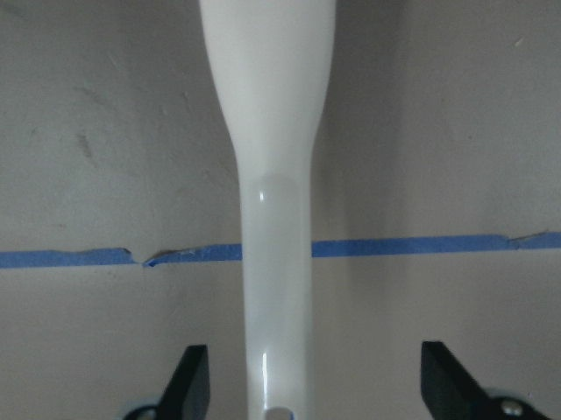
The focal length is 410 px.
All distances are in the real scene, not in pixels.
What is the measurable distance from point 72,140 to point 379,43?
0.448ft

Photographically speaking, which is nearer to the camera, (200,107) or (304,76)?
(304,76)

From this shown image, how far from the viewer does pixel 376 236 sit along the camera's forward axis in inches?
7.97

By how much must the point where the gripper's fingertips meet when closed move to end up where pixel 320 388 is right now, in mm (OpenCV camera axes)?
(12, 52, 91)

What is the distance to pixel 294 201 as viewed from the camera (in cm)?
13.0

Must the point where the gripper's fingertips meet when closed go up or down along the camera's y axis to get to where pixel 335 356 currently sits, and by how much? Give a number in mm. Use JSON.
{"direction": "down", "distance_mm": 28}

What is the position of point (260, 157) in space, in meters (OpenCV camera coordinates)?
(-0.006, -0.017, 0.126)

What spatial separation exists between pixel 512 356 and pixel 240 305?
6.49 inches

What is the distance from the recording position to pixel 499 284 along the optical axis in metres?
0.217

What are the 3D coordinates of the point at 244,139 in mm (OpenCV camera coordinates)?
(-11, -22, 125)

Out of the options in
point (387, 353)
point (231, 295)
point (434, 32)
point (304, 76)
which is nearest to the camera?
point (304, 76)

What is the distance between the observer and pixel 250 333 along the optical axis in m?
0.140

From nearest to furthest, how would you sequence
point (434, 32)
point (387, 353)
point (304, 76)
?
point (304, 76) < point (434, 32) < point (387, 353)

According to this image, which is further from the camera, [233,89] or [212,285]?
[212,285]

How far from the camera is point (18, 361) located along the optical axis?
238mm

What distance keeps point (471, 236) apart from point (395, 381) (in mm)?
106

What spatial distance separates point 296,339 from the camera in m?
0.136

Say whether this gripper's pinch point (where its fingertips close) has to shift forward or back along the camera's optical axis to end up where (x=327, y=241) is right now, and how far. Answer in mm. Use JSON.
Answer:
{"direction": "forward", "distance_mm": 43}

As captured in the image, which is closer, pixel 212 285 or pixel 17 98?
pixel 17 98

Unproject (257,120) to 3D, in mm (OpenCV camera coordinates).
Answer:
(-7, -27, 121)

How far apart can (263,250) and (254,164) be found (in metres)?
0.029

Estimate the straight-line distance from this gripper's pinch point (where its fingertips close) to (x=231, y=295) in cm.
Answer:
7.1

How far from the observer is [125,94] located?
0.170m

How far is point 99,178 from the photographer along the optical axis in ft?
0.612

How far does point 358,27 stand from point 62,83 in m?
0.122

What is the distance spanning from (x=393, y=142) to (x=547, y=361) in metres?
0.177

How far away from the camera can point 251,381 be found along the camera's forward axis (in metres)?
0.143
